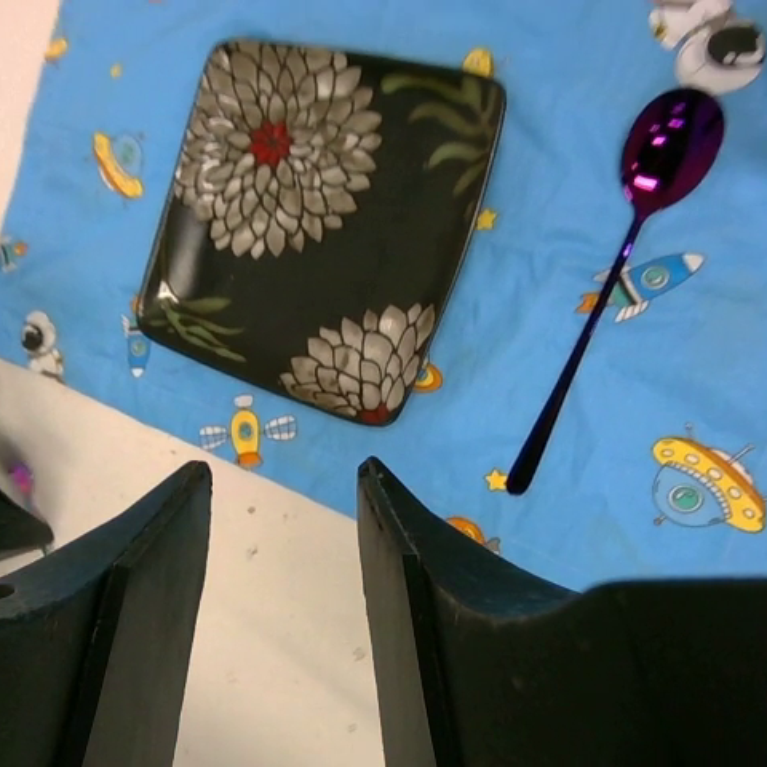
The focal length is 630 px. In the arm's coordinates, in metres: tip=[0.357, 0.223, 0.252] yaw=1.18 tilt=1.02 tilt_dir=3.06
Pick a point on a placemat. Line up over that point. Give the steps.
Placemat: at (676, 472)
Spot straight below the gripper: (472, 447)
Offset right in the picture ~ 0.097 m
Offset up in the picture ~ -0.012 m
Picture right, in the arm's axes = (cos(yaw), sin(yaw)) = (cos(1.18), sin(1.18)) = (0.381, 0.925)
Picture up, in the arm's axes = (-sin(yaw), cos(yaw)) = (-0.925, 0.381)
Move = offset right * picture right + offset up * picture up = 0.097 * (0.381, 0.925) + (-0.012) * (-0.925, 0.381) = (0.048, 0.085) m
Goal = tip + move = (0.357, 0.223) + (0.048, 0.085) = (0.405, 0.308) m
Length of the move = sqrt(0.048**2 + 0.085**2) = 0.098 m
Lined up before the move (within 0.02 m)? 0.098 >= 0.02, so no
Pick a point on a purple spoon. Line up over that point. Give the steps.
Purple spoon: at (676, 135)
Spot straight below the gripper: (472, 447)
Offset right in the picture ~ 0.102 m
Offset up in the picture ~ 0.141 m
Picture right, in the arm's axes = (cos(yaw), sin(yaw)) = (cos(1.18), sin(1.18)) = (0.381, 0.925)
Picture up, in the arm's axes = (-sin(yaw), cos(yaw)) = (-0.925, 0.381)
Move = offset right * picture right + offset up * picture up = 0.102 * (0.381, 0.925) + 0.141 * (-0.925, 0.381) = (-0.092, 0.148) m
Goal = tip + move = (0.357, 0.223) + (-0.092, 0.148) = (0.265, 0.371) m
Length of the move = sqrt((-0.092)**2 + 0.148**2) = 0.174 m
Lined up before the move (within 0.02 m)? 0.174 >= 0.02, so no
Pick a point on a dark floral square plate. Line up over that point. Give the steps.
Dark floral square plate: at (325, 198)
Spot straight below the gripper: (472, 447)
Offset right in the picture ~ -0.078 m
Offset up in the picture ~ 0.146 m
Picture right, in the arm's axes = (cos(yaw), sin(yaw)) = (cos(1.18), sin(1.18)) = (0.381, 0.925)
Picture up, in the arm's axes = (-sin(yaw), cos(yaw)) = (-0.925, 0.381)
Move = offset right * picture right + offset up * picture up = -0.078 * (0.381, 0.925) + 0.146 * (-0.925, 0.381) = (-0.165, -0.017) m
Goal = tip + move = (0.357, 0.223) + (-0.165, -0.017) = (0.192, 0.206) m
Length of the move = sqrt((-0.165)**2 + (-0.017)**2) = 0.166 m
Lined up before the move (within 0.02 m)? 0.166 >= 0.02, so no
